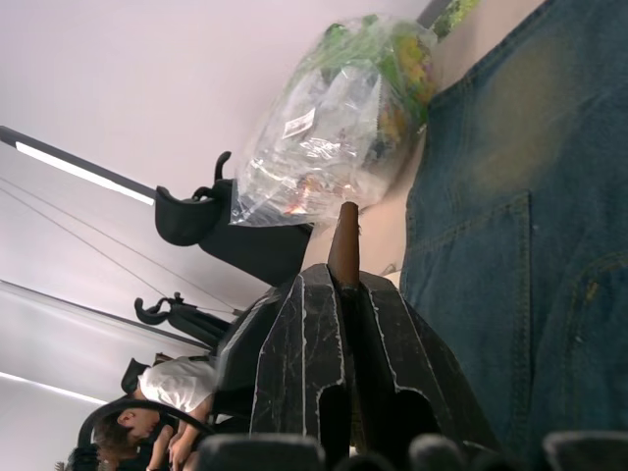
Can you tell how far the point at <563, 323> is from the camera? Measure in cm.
Somewhere near 22.2 cm.
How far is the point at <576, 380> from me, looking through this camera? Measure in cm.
20.2 cm from the camera.
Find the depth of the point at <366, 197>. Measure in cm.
That's 51.5 cm.
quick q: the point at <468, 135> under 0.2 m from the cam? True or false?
False.
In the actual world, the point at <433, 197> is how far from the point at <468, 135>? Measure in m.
Around 0.072 m.
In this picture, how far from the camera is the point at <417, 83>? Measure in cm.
It's 46.6 cm away.
